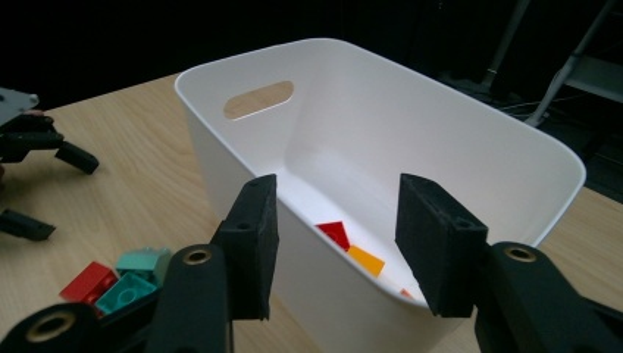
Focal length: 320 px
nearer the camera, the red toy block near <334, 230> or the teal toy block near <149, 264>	The teal toy block
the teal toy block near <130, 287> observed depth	26 centimetres
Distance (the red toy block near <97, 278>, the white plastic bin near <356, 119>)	27 centimetres
